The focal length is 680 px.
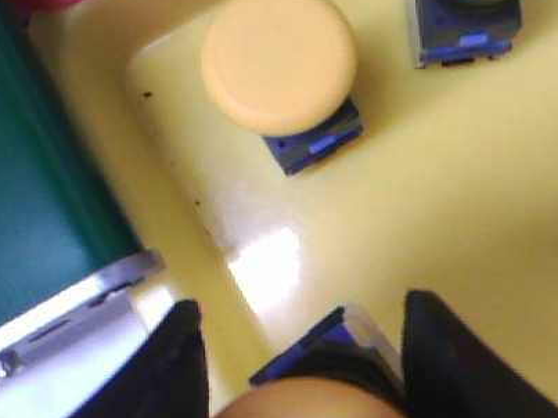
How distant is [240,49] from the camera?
0.542 feet

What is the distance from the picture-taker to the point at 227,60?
16.6 cm

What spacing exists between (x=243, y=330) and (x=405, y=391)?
0.399 ft

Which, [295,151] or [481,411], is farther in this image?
[295,151]

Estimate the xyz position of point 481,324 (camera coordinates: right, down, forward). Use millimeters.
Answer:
(67, 38, 227)

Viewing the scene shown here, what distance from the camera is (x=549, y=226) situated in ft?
0.744

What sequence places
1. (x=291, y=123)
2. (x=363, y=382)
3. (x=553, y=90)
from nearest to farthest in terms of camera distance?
(x=363, y=382)
(x=291, y=123)
(x=553, y=90)

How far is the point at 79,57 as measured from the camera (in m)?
0.219

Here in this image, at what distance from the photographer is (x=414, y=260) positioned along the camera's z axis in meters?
0.231

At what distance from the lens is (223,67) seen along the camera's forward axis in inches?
6.52

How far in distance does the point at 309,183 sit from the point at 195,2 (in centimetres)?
7.6

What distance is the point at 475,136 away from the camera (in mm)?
231

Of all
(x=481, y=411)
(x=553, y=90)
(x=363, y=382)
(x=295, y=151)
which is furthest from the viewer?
(x=553, y=90)

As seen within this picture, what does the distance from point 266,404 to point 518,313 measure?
16.0cm

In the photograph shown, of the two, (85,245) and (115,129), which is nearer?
(85,245)

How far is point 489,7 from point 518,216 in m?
0.072

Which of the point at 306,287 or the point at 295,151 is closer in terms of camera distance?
the point at 295,151

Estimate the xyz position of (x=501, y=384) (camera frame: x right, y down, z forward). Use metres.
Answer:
(0.027, 0.021, 0.084)

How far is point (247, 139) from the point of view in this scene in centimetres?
24.1

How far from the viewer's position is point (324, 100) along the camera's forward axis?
0.164 metres

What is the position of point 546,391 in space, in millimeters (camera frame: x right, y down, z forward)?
(86, 59, 224)

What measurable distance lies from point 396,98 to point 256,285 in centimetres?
8.1

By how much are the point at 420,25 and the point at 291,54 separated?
0.207ft
